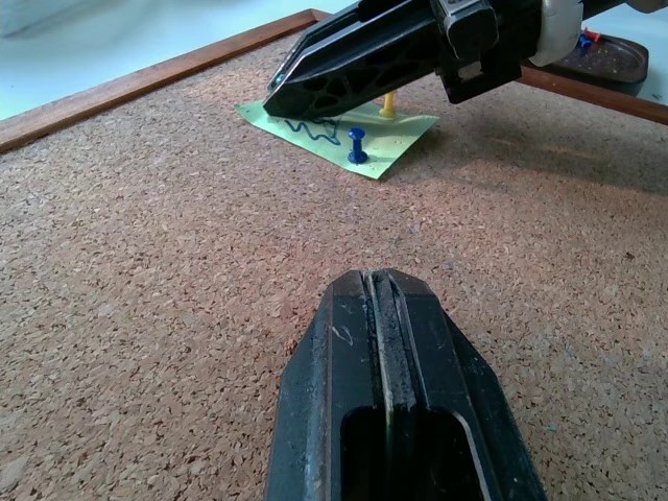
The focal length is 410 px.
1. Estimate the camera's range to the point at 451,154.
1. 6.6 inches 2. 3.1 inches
1
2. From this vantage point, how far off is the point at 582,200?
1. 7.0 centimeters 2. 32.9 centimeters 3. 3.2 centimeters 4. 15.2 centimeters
4
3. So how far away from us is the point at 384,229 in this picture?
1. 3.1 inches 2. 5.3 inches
2
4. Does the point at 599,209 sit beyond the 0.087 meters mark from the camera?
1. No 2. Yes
2
